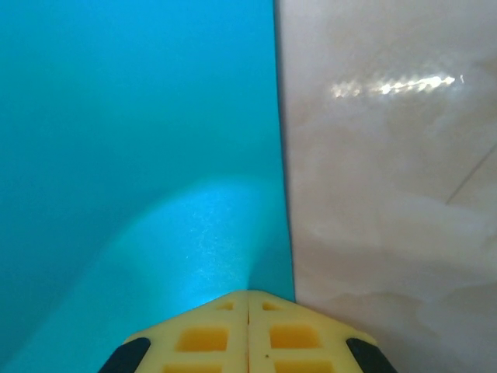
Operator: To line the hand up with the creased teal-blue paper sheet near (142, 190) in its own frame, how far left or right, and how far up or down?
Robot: left 33 mm, up 32 mm
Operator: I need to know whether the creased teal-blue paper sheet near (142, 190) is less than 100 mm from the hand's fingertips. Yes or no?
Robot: yes
